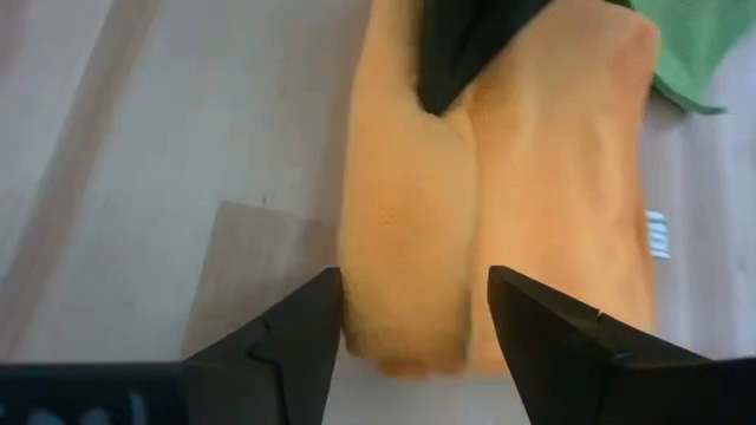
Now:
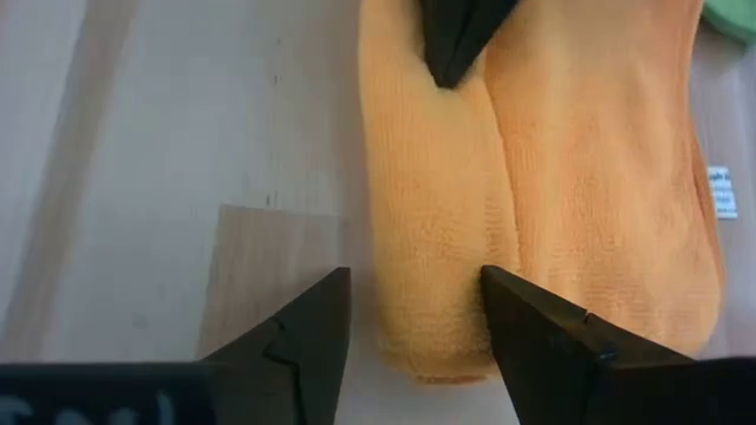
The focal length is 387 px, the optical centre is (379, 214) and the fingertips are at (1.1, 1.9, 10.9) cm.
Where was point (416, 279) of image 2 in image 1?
[391, 284]
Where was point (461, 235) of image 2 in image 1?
[435, 248]
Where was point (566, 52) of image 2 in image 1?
[538, 101]
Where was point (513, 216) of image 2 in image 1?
[481, 237]
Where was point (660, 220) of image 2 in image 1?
[605, 252]
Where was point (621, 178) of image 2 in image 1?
[575, 213]
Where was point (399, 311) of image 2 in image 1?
[375, 311]
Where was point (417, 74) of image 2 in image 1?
[407, 100]
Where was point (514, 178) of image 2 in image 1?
[485, 204]
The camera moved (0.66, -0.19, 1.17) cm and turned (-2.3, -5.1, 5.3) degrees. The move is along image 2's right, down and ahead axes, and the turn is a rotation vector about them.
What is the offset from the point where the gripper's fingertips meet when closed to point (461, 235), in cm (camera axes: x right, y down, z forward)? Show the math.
Match in image 1: (435, 248)
Lens distortion: small
With the camera's turn undone = (435, 248) rotated by (2.3, 5.1, -5.3) degrees = (473, 226)
Shift in x = 473 - 461 = 12 px
Pixels from centre = 473 - 379 = 94 px
Depth = (focal length * move right - pixels from centre * move ahead) / shift = (387 * 0.66 - 94 * 1.17) / 12 = (255.42 - 109.98) / 12 = 145.44 / 12 = 12.1 cm
Right of the camera = (x - centre x) * depth / focal length = (461 - 379) * 12.1 / 387 = 2.6 cm
Down from the camera = (y - centre y) * depth / focal length = (235 - 214) * 12.1 / 387 = 0.7 cm
From the fingertips = (right, down, depth) - fingertips = (2.6, 0.7, 12.1) - (1.1, 1.9, 10.9) = (1.5, -1.2, 1.2) cm
Between the fingers? no
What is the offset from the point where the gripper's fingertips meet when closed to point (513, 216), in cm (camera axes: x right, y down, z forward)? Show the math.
Match in image 1: (481, 237)
Lens distortion: small
With the camera's turn undone = (481, 237) rotated by (2.3, 5.1, -5.3) degrees = (520, 210)
Shift in x = 520 - 513 = 7 px, too small to triangulate
Depth: about 12.1 cm
Right of the camera = (x - centre x) * depth / focal length = (513 - 379) * 12.1 / 387 = 4.2 cm
Down from the camera = (y - centre y) * depth / focal length = (216 - 214) * 12.1 / 387 = 0.1 cm
From the fingertips = (right, down, depth) - fingertips = (4.2, 0.1, 12.1) - (1.1, 1.9, 10.9) = (3.1, -1.8, 1.2) cm
Between the fingers? no
